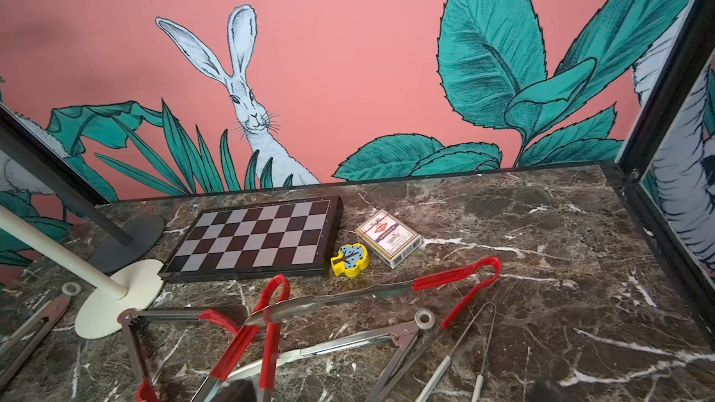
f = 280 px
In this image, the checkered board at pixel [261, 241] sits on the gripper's left.
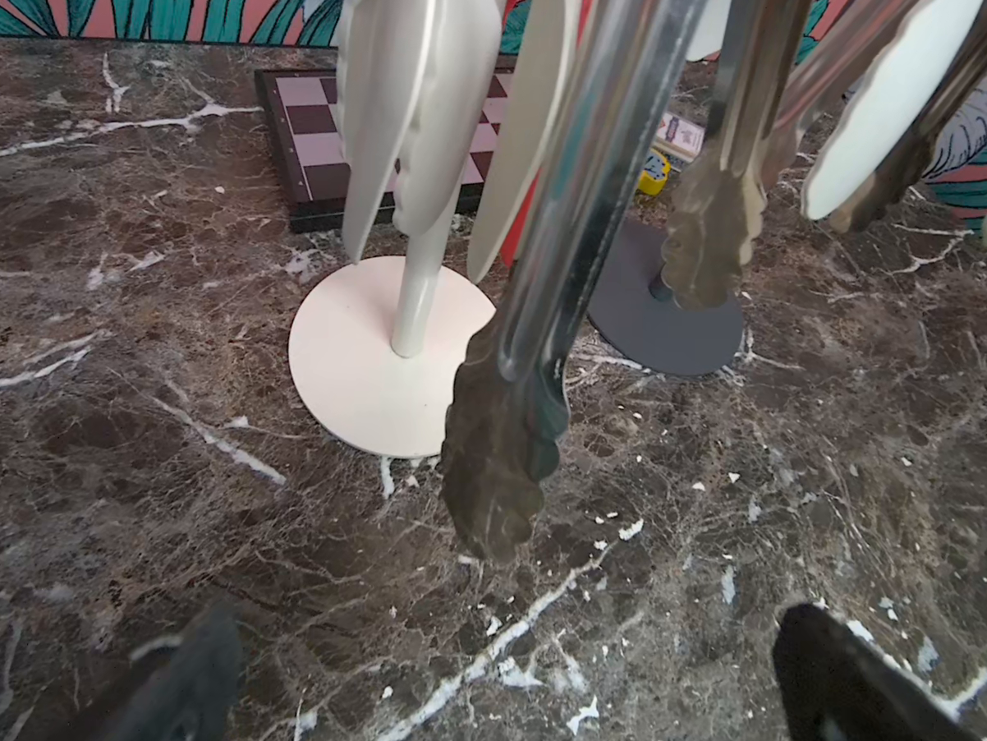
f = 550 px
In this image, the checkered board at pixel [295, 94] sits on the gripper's left.
